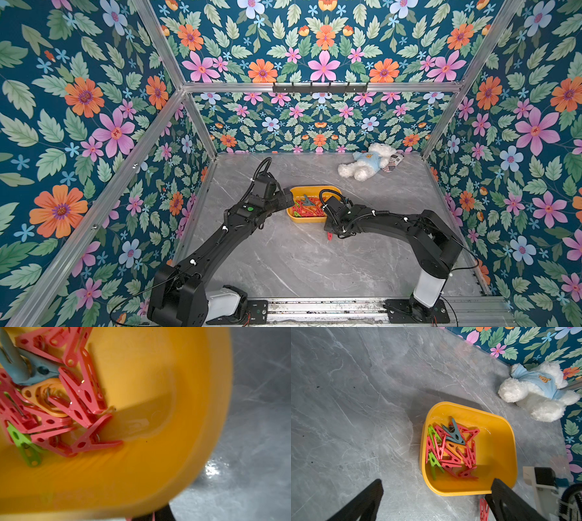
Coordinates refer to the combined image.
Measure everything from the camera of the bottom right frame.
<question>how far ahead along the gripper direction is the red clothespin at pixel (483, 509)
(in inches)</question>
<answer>About 3.5 inches.</answer>
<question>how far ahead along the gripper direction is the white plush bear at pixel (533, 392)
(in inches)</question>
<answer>About 12.5 inches.</answer>
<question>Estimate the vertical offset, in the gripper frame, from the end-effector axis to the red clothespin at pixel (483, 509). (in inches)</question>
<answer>Down by 8.4 inches.</answer>
